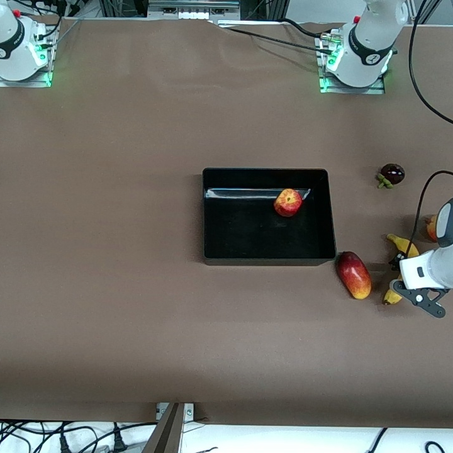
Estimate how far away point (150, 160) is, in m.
1.178
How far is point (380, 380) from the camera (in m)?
0.988
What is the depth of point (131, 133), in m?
1.207
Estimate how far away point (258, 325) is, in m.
1.029
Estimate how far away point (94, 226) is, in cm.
111.6
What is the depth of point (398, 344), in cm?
101.5
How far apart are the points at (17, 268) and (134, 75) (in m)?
0.668
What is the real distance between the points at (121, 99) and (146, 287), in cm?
57.7
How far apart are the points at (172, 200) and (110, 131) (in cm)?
28.6
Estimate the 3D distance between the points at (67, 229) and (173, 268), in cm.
30.9
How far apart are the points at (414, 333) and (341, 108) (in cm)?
66.1
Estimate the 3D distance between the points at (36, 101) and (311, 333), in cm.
102.0
